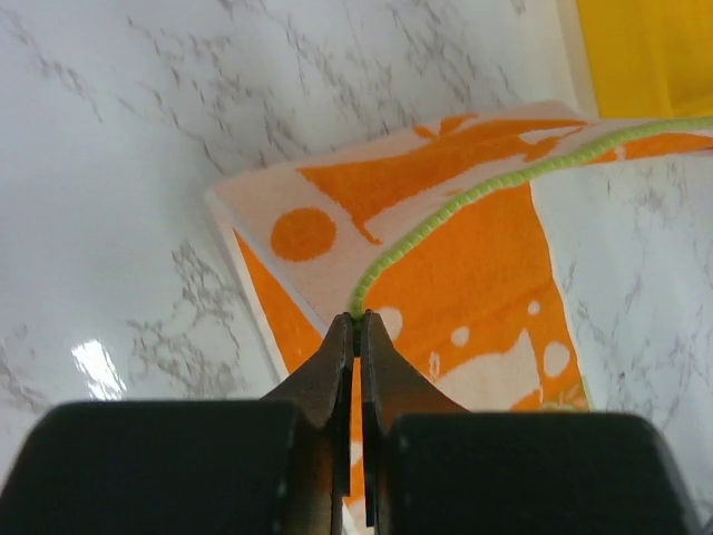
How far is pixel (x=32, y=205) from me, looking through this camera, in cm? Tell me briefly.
The camera is separated from pixel (x=32, y=205) by 21.8 cm.
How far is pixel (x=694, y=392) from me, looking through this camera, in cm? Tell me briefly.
The camera is separated from pixel (x=694, y=392) by 46.5 cm.
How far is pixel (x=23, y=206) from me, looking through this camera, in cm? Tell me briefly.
The camera is separated from pixel (x=23, y=206) by 21.6 cm.
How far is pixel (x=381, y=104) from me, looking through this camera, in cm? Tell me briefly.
The camera is separated from pixel (x=381, y=104) by 29.7 cm.
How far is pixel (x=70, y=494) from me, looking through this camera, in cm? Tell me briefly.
The camera is separated from pixel (x=70, y=494) by 3.1 cm.
